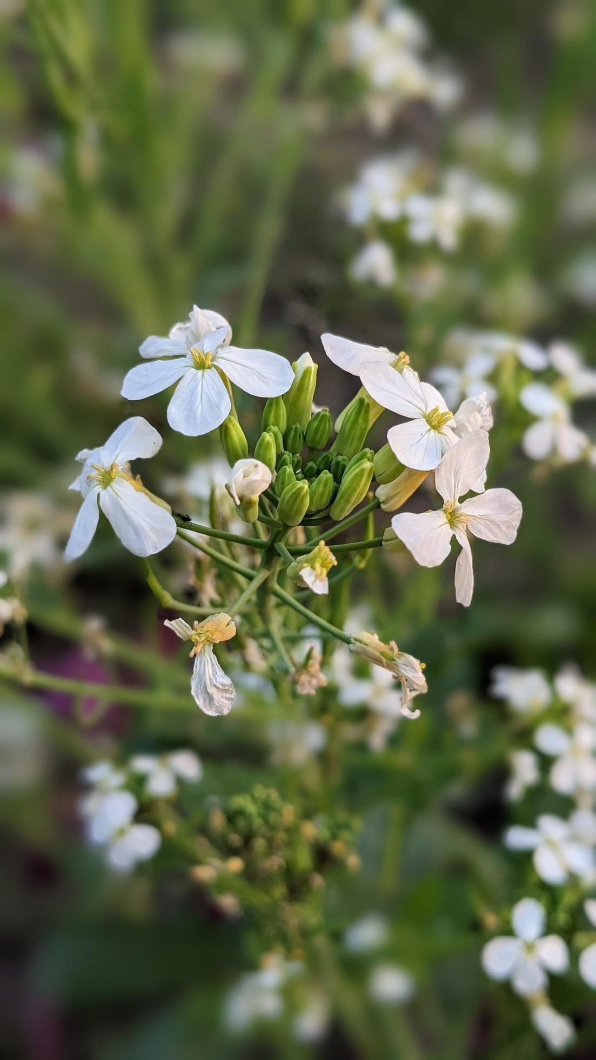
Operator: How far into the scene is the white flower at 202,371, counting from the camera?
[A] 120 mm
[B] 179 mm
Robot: [B] 179 mm
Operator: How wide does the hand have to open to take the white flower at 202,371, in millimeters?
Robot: 23 mm
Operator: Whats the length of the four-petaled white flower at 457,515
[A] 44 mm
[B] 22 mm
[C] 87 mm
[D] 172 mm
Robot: [B] 22 mm
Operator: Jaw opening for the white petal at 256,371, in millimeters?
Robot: 6 mm
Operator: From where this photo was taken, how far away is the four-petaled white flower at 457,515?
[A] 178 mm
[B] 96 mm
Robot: [A] 178 mm
